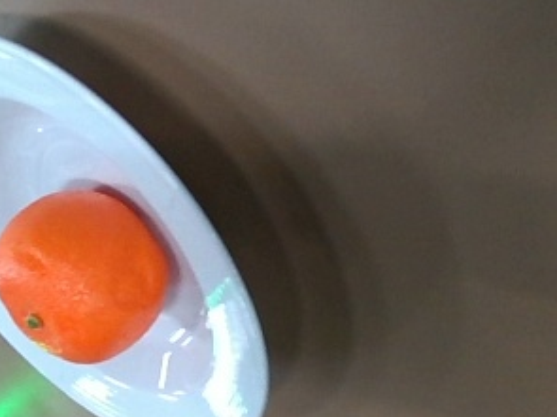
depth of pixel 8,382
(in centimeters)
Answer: About 56.6 centimeters.
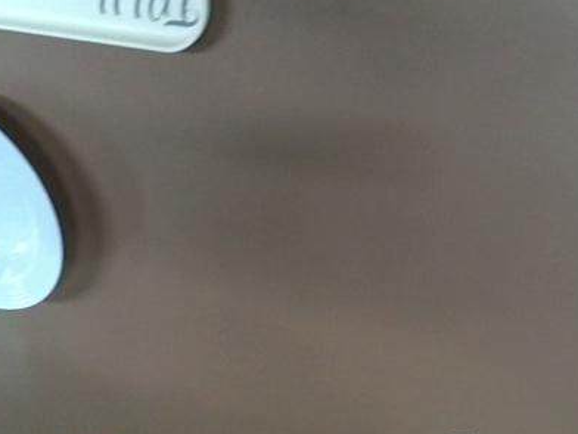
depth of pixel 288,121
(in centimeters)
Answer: About 40.8 centimeters.
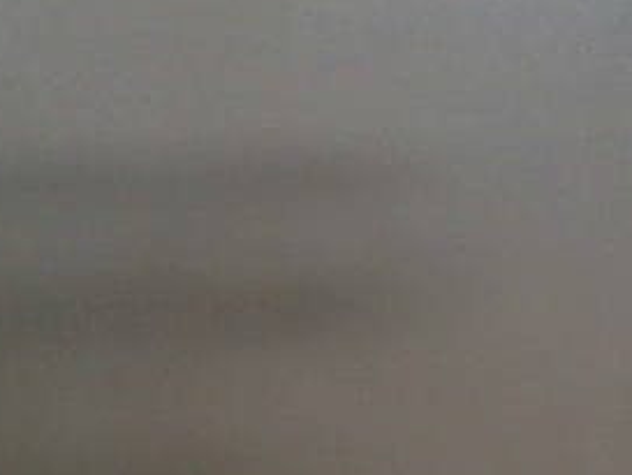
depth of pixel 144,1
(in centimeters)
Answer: About 62.9 centimeters.
